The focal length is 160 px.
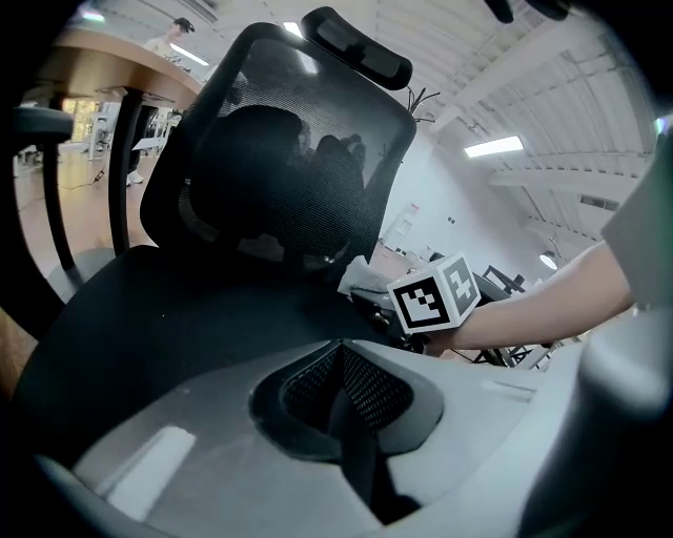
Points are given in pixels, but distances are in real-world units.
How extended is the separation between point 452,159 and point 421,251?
225.0 centimetres

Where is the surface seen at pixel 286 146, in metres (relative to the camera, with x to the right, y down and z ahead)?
(-0.088, -0.210, 0.233)

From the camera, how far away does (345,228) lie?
0.34 m

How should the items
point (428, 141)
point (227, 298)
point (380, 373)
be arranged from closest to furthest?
point (380, 373) < point (227, 298) < point (428, 141)

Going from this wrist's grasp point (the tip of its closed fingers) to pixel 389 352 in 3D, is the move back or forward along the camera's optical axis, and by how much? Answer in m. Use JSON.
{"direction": "back", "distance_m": 0.026}

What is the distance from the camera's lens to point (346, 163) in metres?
0.30

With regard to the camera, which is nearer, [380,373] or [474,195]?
[380,373]

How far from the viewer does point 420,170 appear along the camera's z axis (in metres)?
2.80

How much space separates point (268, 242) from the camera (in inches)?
10.97

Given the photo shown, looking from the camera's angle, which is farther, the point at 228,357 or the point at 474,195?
the point at 474,195

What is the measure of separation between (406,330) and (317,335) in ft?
0.40

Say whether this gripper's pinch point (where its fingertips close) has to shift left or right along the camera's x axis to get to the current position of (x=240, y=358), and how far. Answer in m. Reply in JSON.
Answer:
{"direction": "left", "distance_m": 0.106}

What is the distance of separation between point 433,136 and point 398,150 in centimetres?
369.4

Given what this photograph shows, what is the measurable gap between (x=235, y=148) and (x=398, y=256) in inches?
135.44

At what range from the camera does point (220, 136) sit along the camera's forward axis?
17.4cm

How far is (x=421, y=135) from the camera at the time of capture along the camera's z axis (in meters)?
2.47

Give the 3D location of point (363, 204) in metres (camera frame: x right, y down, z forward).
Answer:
(0.058, -0.136, 0.335)

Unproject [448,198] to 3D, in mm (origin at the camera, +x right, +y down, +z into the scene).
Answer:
(2504, -1523, 2975)

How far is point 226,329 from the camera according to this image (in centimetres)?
15.3

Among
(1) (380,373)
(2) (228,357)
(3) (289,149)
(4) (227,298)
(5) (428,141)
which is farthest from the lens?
(5) (428,141)

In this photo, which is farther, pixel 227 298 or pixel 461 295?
pixel 227 298

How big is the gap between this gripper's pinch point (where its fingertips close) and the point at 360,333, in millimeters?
161

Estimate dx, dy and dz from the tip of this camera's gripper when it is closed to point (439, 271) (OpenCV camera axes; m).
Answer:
(0.089, -0.048, 0.026)

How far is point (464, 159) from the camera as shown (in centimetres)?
256.5

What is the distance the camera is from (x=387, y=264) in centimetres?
245.3

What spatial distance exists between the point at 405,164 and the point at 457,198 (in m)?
1.48

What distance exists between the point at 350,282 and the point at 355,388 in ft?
0.73
